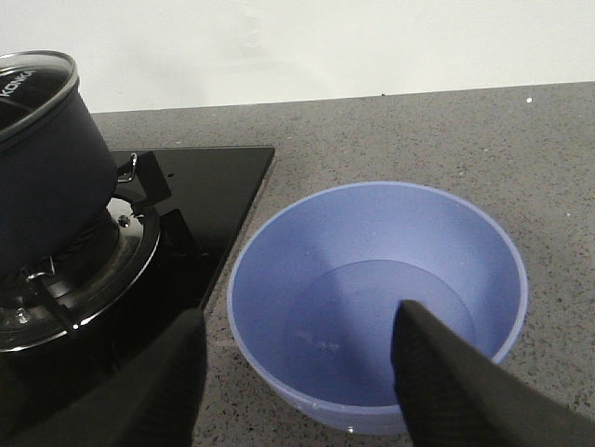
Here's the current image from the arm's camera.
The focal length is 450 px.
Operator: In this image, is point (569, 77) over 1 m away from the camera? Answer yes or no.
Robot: No
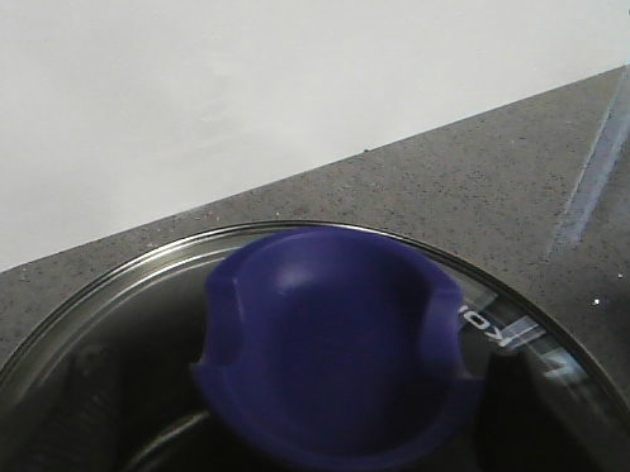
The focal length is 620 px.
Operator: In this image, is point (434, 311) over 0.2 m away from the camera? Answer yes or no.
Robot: No
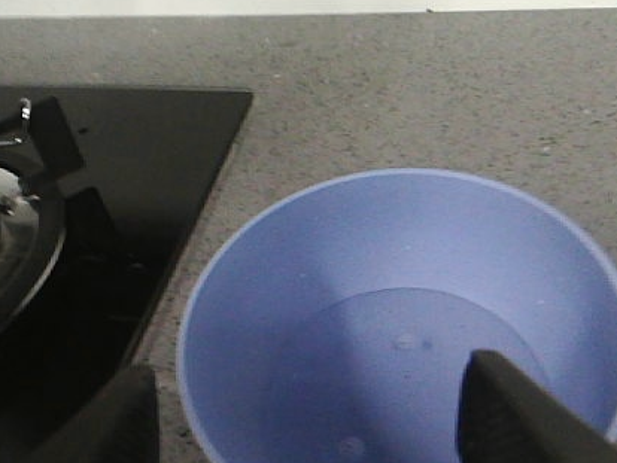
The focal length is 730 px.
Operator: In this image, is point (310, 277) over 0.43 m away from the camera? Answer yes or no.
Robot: No
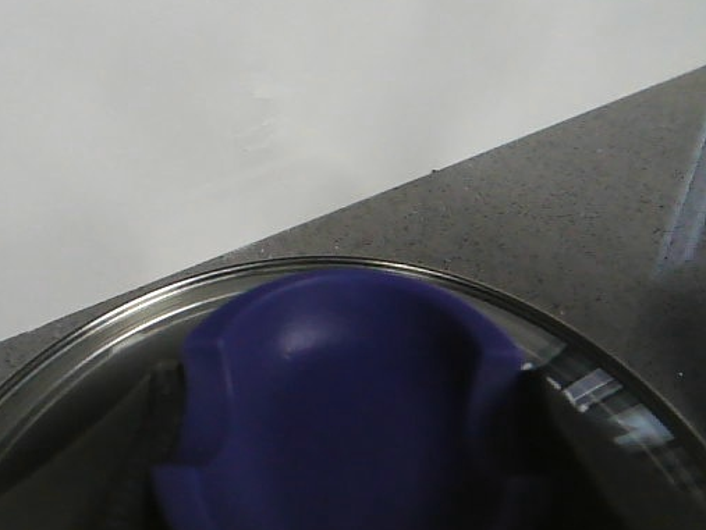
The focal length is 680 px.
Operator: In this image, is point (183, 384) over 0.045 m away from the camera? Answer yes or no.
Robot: Yes
